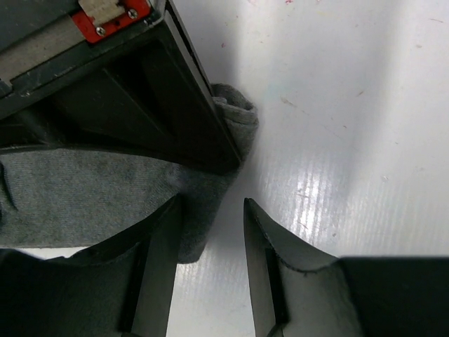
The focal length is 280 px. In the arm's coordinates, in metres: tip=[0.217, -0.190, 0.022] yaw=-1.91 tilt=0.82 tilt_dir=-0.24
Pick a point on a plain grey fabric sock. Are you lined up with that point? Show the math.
Plain grey fabric sock: at (66, 198)
Where the gripper would land if it went straight down: (213, 201)
Error right in the picture ≈ -0.092 m
Error up in the picture ≈ -0.002 m
Picture right, in the arm's axes = (cos(yaw), sin(yaw)) = (cos(-1.91), sin(-1.91)) = (-0.333, -0.943)
Picture up, in the arm's axes = (-sin(yaw), cos(yaw)) = (0.943, -0.333)
Move = error right × picture right + error up × picture up = -0.092 × (-0.333, -0.943) + (-0.002) × (0.943, -0.333) = (0.029, 0.087) m
Target = tip + move = (0.217, -0.190) + (0.029, 0.087) = (0.246, -0.103) m
Length of the move = √(0.029² + 0.087²) = 0.092 m
Lined up (within 0.02 m)? 0.092 ≥ 0.02, so no
